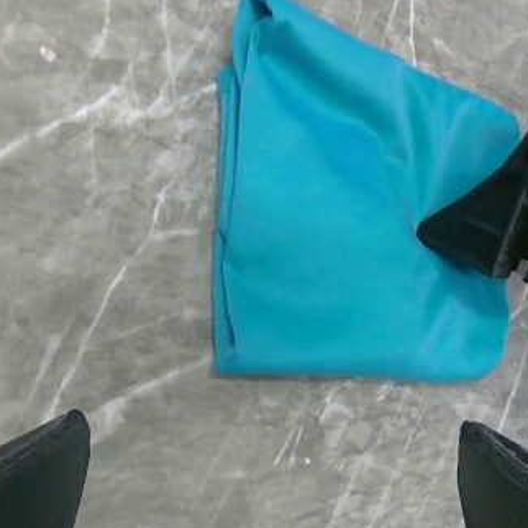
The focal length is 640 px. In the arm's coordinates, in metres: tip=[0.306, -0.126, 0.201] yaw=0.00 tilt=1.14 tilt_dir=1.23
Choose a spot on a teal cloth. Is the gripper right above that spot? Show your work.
Teal cloth: at (348, 143)
Where the gripper would land: (50, 440)
Offset right in the picture ≈ 0.159 m
Offset up in the picture ≈ 0.184 m
Picture right, in the arm's axes = (cos(yaw), sin(yaw)) = (cos(0.00), sin(0.00)) = (1.000, 0.000)
Picture up, in the arm's axes = (-sin(yaw), cos(yaw)) = (0.000, 1.000)
Move = offset right × picture right + offset up × picture up = 0.159 × (1.000, 0.000) + 0.184 × (0.000, 1.000) = (0.159, 0.184) m
New position = tip + move = (0.306, -0.126) + (0.159, 0.184) = (0.465, 0.058) m
Length of the move = √(0.159² + 0.184²) = 0.243 m
Lined up (within 0.02 m)? 0.243 ≥ 0.02, so no
